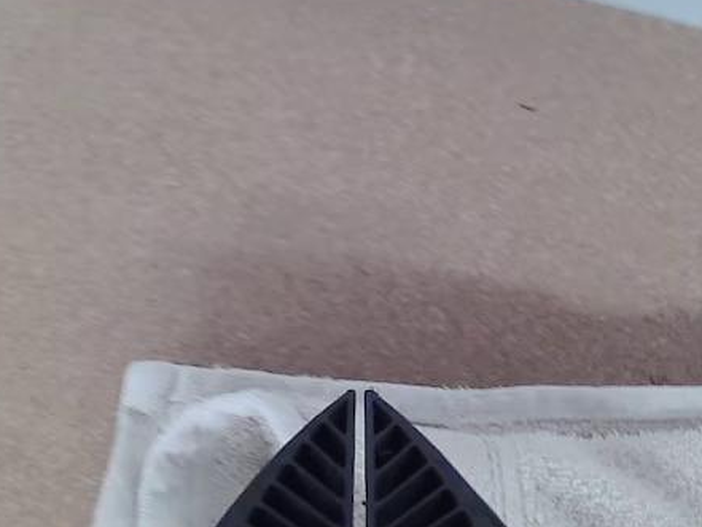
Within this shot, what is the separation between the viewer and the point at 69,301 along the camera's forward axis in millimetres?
258

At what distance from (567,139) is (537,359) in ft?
0.242

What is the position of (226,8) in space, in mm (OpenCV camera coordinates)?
(-43, -89, 291)

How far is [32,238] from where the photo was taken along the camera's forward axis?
264 mm

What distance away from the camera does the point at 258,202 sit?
0.268m

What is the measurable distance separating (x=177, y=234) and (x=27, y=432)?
0.252 ft

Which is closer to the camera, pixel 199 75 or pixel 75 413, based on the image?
pixel 75 413

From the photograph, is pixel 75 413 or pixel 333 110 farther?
pixel 333 110

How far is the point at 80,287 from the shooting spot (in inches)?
10.21

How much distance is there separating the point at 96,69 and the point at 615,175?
178 millimetres

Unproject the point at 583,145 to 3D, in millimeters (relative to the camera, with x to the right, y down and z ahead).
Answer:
(75, -39, 276)

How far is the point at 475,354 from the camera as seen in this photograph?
255 millimetres

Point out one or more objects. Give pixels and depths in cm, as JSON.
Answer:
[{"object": "towel", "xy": [698, 502], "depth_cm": 21.0}]

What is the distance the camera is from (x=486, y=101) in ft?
0.918

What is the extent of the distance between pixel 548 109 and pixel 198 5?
0.126m

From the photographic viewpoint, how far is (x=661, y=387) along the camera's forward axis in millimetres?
243

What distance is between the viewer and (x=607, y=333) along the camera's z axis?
25.7 centimetres
